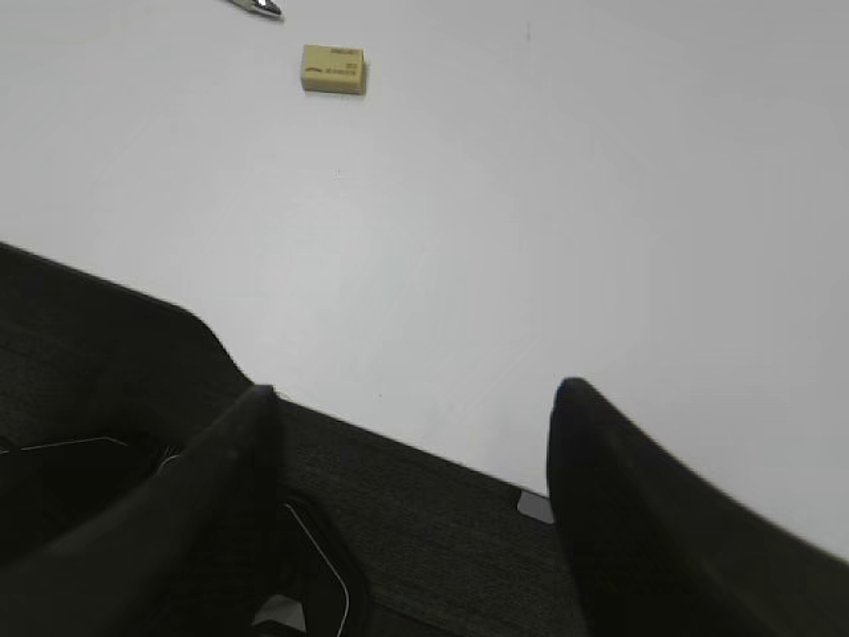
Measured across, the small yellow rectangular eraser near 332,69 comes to 3.2 cm.
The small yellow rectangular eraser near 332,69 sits 34.1 cm from the camera.
